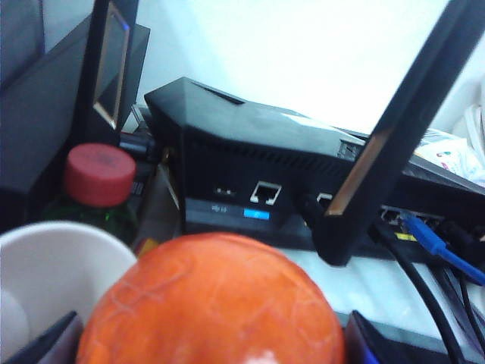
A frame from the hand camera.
I need to center on the black router. Shift left or right?
(A) left
(B) right
B
whats the distance gripper tips -> the red-capped green bottle
(A) 0.181m
(B) 0.123m
(C) 0.083m
(D) 0.268m
C
What's the camera's distance to the black router?
(A) 0.271m
(B) 0.184m
B
Where does the orange lie vertically with respect to the gripper's line of approach, according to the wrist camera? (in metres)
Up: 0.018m.
What is the depth gap between the gripper fingertips and the white paper cup, along the approach direction only?
(A) 0.048m
(B) 0.013m
(C) 0.025m
C
How much do the fingers need to go left or right to get in line with the white paper cup?
(A) right: 0.062m
(B) left: 0.062m
B
